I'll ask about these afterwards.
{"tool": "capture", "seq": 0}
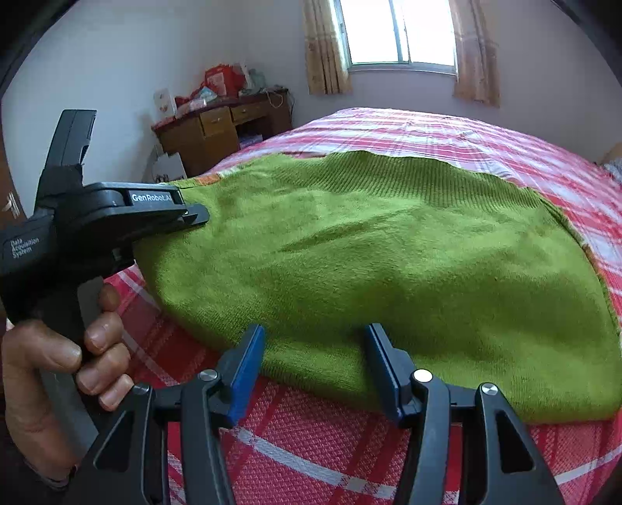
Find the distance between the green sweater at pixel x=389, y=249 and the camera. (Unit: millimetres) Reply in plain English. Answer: Looks like 145 mm.
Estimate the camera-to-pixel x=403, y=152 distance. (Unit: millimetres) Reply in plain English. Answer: About 355 mm from the camera.
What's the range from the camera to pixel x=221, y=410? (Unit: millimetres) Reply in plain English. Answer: I'd estimate 64 mm.
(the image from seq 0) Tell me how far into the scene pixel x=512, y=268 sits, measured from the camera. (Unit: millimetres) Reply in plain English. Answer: Approximately 114 mm.
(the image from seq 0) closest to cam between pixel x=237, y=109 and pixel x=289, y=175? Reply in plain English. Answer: It's pixel x=289, y=175.
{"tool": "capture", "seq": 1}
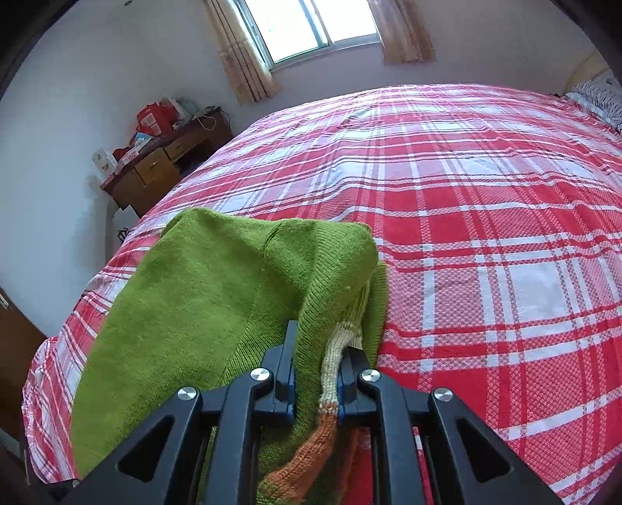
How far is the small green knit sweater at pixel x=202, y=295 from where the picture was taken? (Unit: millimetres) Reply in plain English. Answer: About 152 mm from the camera.
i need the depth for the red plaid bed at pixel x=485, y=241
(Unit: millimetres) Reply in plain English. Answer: Its depth is about 136 mm.
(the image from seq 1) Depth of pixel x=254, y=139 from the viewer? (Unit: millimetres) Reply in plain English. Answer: That's 631 mm.
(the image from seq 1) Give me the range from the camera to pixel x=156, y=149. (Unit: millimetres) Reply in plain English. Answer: Close to 1262 mm.
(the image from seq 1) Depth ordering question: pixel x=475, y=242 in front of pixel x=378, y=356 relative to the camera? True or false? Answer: false
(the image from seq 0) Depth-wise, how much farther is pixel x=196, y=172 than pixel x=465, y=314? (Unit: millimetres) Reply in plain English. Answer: The gap is 1363 mm.
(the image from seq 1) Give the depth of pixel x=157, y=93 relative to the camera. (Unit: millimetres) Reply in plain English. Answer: Somewhere near 1538 mm.
